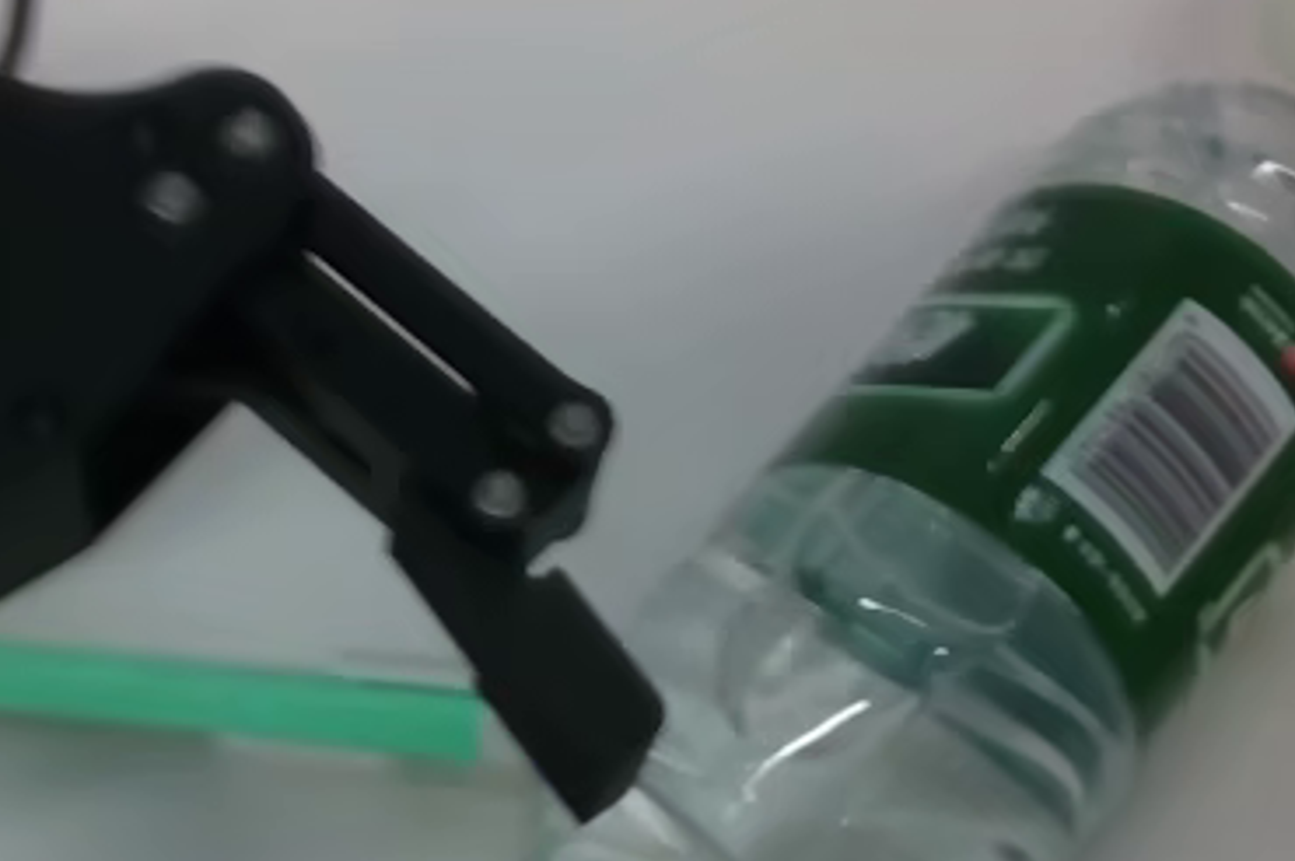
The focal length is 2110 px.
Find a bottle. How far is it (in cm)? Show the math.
Position in the image: (925, 645)
Edge pixels: (721, 522), (1079, 841)
Apparent span = √((1079 − 721)² + (841 − 522)²) = 480 px
Actual span ≈ 5.7 cm
Distance from the camera = focal length × actual span / apparent span = 2110 × 5.7 / 480 = 25.1 cm
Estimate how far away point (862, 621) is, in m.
0.246
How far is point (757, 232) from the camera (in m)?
0.349
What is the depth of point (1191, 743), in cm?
29.3
